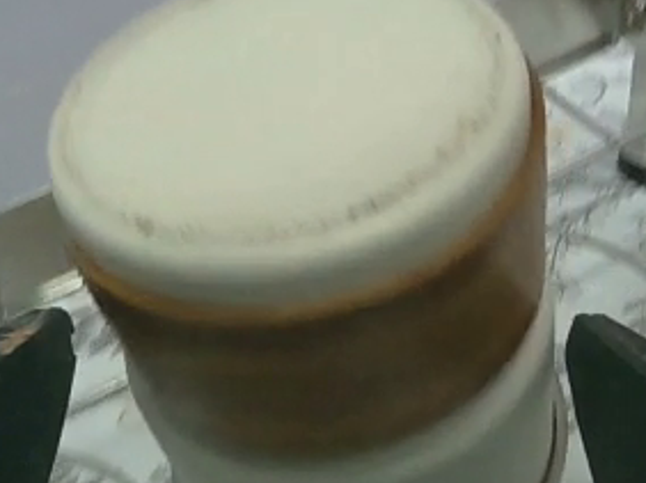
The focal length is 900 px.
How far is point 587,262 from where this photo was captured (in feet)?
0.854

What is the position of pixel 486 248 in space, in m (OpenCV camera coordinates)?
(0.019, 0.001, 0.105)

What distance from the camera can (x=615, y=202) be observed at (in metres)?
0.274

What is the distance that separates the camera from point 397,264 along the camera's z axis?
0.321 feet

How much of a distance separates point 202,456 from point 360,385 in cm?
3.0

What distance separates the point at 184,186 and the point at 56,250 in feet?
0.396

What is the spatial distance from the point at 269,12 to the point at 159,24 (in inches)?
0.66

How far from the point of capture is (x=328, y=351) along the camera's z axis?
0.335 feet

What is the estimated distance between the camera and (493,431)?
0.127m

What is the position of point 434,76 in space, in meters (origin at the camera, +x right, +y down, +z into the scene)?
(0.014, -0.020, 0.110)

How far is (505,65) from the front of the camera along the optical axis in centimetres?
11.2

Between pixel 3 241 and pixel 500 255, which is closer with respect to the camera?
pixel 500 255

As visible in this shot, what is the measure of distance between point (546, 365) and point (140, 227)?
0.069 metres

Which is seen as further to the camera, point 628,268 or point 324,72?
point 628,268

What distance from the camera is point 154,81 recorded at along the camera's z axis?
12.0 centimetres

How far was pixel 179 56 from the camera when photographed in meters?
0.123

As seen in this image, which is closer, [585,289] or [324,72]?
[324,72]

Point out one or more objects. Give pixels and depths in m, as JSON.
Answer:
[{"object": "squat ceramic cup", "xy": [298, 241], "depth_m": 0.096}]
